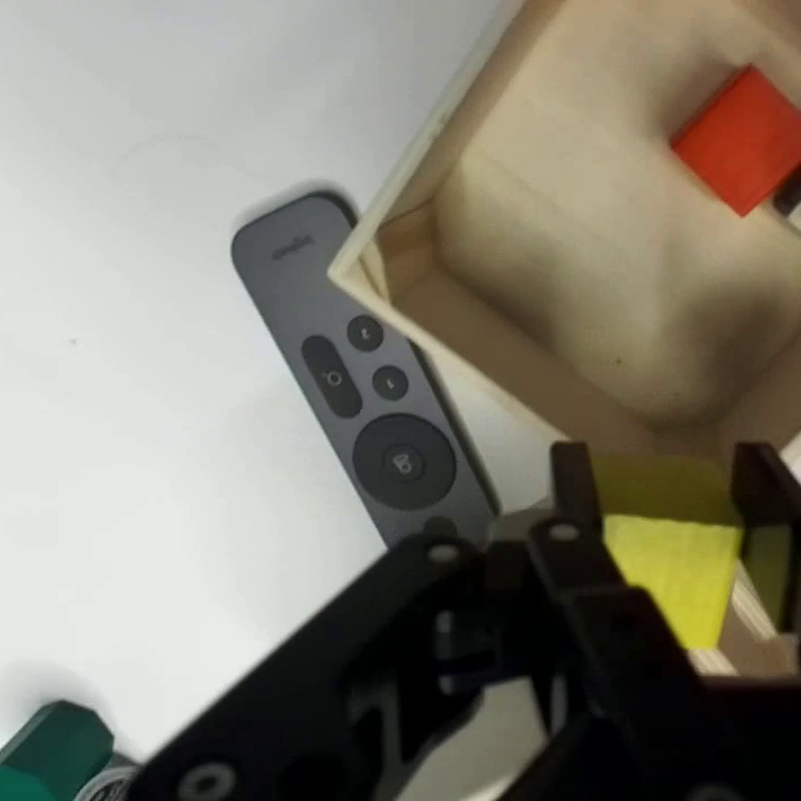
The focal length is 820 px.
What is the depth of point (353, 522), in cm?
31.9
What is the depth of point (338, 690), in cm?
9.1
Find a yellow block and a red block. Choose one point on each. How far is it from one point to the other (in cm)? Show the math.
Yellow block: pixel (673, 554), depth ≈ 15.2 cm
Red block: pixel (748, 140), depth ≈ 22.0 cm
Offset in the image plane ≈ 10.5 cm
Depth offset = 22.0 - 15.2 = 6.8 cm
Distance = sqrt(offset in the image plane^2 + depth offset^2) = sqrt(10.5^2 + 6.8^2) = 12.5 cm
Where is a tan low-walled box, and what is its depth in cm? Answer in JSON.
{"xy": [649, 315], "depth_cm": 27.2}
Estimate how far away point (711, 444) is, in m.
0.273
